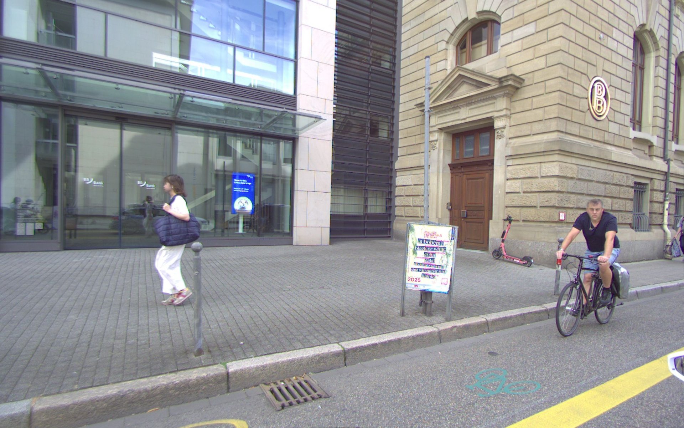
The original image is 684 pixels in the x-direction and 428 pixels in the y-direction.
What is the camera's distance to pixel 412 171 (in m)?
13.5

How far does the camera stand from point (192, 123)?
9934 mm

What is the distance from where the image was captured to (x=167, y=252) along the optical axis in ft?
15.6

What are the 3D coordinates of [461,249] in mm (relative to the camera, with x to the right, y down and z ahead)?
(3700, 1006, 11102)

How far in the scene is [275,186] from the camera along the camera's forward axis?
105ft

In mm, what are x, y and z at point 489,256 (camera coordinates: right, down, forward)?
(4106, 1090, 9963)

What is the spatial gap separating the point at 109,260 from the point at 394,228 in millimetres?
9682

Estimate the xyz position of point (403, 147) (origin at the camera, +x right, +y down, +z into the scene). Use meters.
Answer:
(2.36, -2.65, 13.93)

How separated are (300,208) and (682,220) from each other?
1285 cm

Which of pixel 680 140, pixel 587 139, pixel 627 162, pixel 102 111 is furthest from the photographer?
pixel 680 140

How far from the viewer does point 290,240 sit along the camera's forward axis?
11398mm

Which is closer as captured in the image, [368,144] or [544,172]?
[544,172]

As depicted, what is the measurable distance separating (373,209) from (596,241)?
990 cm

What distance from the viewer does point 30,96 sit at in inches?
311

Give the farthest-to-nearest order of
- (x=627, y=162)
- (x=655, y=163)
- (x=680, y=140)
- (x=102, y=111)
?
1. (x=680, y=140)
2. (x=655, y=163)
3. (x=627, y=162)
4. (x=102, y=111)

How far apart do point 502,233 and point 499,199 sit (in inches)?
45.6

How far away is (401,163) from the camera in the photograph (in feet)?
45.2

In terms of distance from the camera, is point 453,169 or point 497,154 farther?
point 453,169

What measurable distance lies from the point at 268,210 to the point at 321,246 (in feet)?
30.2

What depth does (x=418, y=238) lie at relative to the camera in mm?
4737

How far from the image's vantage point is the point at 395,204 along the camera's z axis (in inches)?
560

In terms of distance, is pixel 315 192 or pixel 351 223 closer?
pixel 315 192

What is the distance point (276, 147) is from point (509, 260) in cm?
2577
